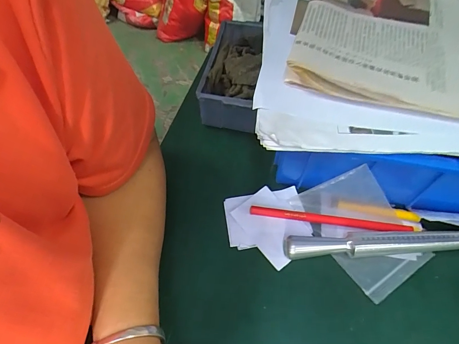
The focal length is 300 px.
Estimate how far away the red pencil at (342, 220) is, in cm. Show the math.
Opposite edges: (249, 210), (414, 230)
Actual span across the view ≈ 16.5 cm
Span in the image = √((414 − 249)² + (230 − 210)²) = 166 px
Depth = focal length × actual span / span in the image = 300 × 16.5 / 166 = 29.8 cm
